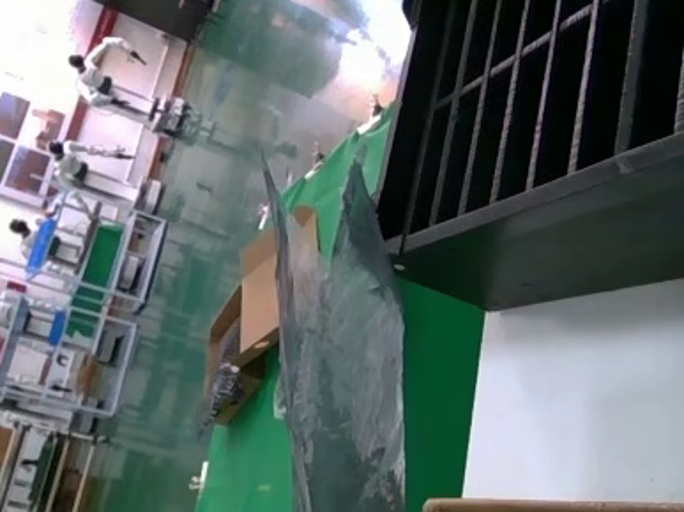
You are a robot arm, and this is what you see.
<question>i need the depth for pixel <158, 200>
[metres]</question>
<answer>Roughly 6.979 metres from the viewpoint.</answer>
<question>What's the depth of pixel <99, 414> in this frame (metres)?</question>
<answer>5.793 metres from the camera.</answer>
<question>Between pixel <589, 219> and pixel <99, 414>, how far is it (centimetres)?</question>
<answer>roughly 595.8 centimetres</answer>
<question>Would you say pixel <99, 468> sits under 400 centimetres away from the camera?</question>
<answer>No</answer>
